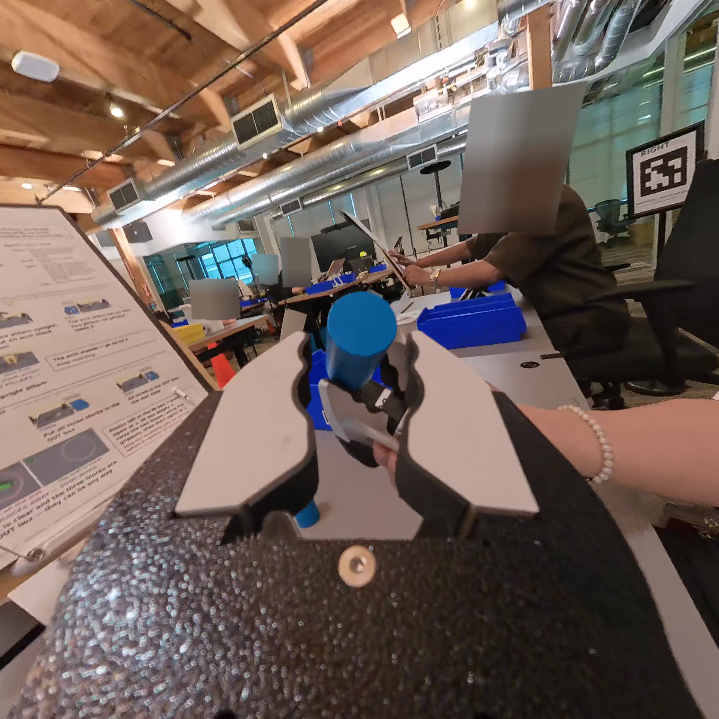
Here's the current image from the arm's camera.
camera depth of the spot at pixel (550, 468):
6.9cm
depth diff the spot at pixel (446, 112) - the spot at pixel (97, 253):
404.4cm
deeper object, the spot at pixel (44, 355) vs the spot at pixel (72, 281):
the spot at pixel (72, 281)
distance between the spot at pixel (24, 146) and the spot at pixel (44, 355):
624.7cm
